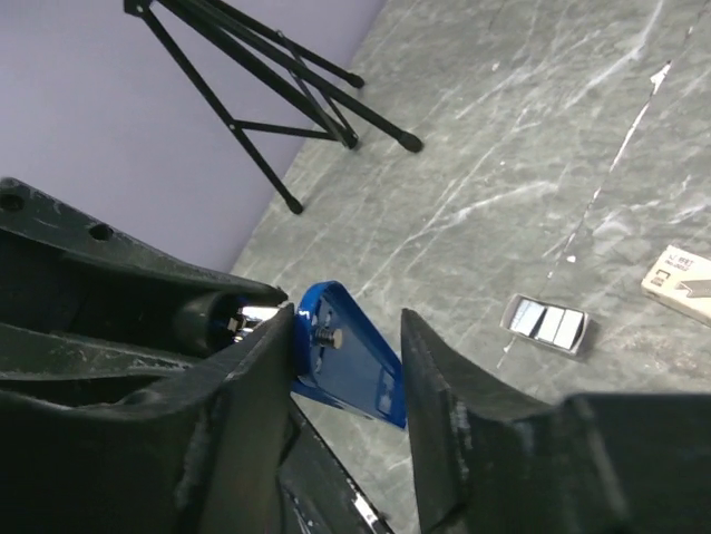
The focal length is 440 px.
Check: point column 276, row 164 nearer than 140 centimeters to camera?
A. No
B. Yes
B.
dist point column 283, row 260 to point column 595, row 50?
A. 81.3 centimeters
B. 44.1 centimeters
B.
what depth is point column 283, row 260 at
A. 62.9 centimeters
B. 29.4 centimeters
A.
I'd like the distance from the camera to point column 595, row 50.
A. 111.8 centimeters
B. 65.9 centimeters
C. 38.8 centimeters
C.
